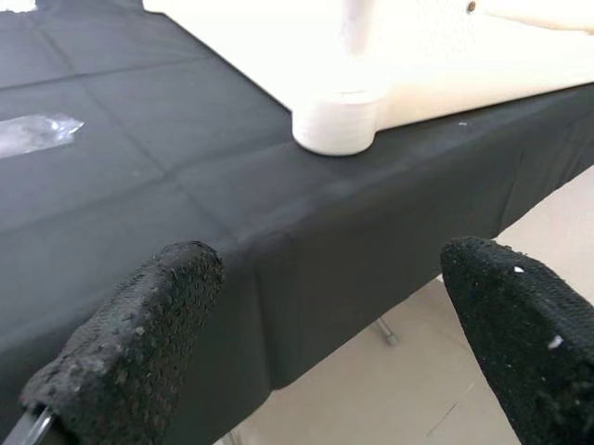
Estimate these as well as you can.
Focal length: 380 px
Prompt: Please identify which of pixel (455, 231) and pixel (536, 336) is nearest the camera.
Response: That's pixel (536, 336).

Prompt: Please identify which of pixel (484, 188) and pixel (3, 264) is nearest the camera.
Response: That's pixel (3, 264).

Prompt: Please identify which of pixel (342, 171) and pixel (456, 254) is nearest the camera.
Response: That's pixel (456, 254).

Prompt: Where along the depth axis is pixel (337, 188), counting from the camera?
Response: Close to 224 mm.

